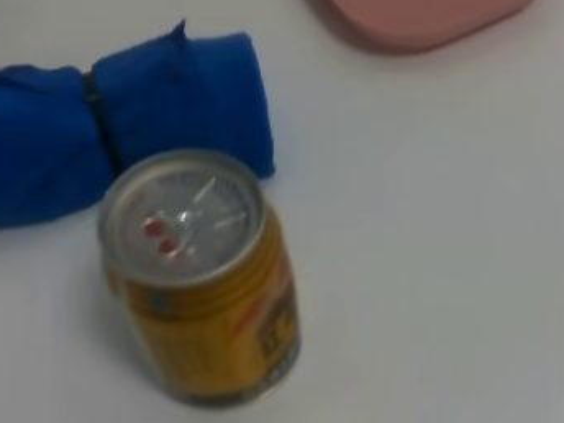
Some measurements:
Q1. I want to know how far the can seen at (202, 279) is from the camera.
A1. About 344 mm.

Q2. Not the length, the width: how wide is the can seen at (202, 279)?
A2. It measures about 63 mm.

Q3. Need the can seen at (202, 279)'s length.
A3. 105 mm.

